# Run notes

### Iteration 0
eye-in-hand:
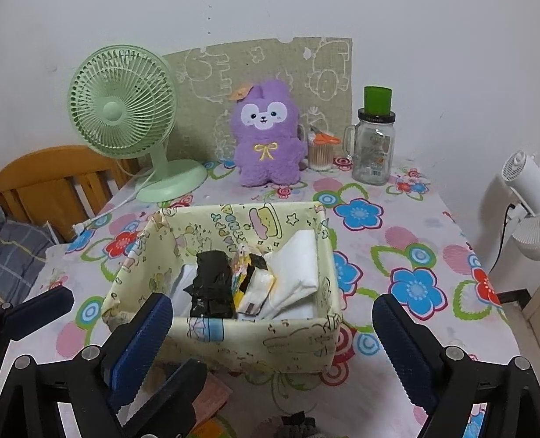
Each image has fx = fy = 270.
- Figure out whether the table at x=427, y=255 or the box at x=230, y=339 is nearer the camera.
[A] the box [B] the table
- [A]
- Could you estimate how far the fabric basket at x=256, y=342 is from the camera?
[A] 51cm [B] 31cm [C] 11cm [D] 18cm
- [D]
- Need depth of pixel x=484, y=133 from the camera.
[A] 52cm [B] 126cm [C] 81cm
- [A]

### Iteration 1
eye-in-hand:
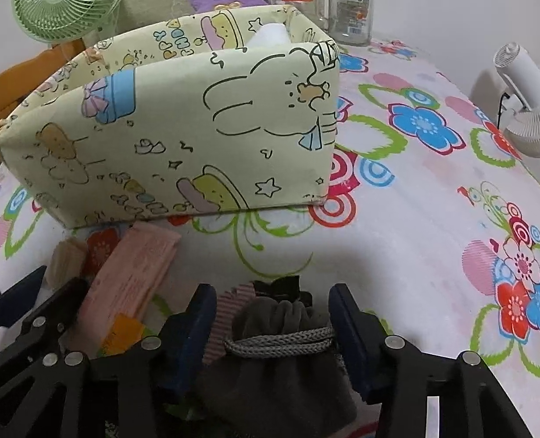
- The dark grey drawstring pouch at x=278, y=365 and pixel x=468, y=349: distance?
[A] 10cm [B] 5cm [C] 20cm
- [A]
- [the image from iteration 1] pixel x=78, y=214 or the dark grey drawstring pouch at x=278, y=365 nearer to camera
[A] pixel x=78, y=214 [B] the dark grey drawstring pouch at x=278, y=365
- [B]
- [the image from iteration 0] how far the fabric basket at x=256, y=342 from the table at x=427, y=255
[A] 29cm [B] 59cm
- [A]
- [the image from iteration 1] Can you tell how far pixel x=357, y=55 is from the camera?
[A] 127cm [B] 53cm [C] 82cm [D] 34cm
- [D]
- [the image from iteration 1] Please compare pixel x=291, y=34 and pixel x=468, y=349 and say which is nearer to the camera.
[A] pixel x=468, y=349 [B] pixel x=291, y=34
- [A]
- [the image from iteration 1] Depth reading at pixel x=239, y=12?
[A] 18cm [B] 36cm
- [A]
